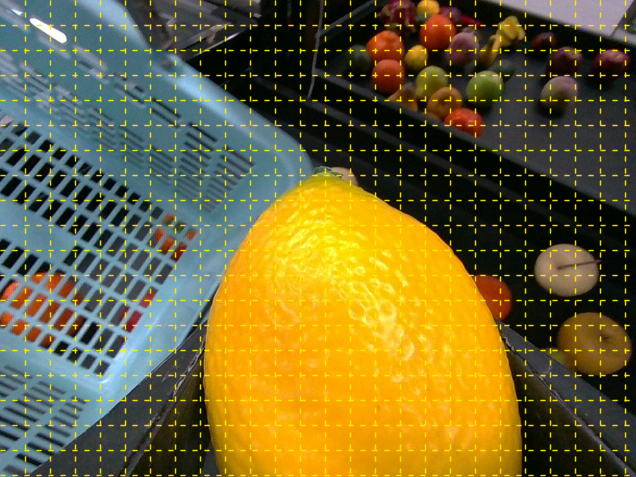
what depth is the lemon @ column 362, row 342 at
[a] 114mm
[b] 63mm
b

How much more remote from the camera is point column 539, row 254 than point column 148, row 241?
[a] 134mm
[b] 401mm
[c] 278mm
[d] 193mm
c

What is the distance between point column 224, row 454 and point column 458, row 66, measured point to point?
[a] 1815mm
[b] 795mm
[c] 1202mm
c

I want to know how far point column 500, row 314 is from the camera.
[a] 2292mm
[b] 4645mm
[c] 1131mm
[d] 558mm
d

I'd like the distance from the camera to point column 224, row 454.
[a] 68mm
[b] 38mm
a

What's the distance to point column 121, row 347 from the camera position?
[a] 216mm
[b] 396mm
b

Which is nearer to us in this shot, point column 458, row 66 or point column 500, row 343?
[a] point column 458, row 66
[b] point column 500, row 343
b

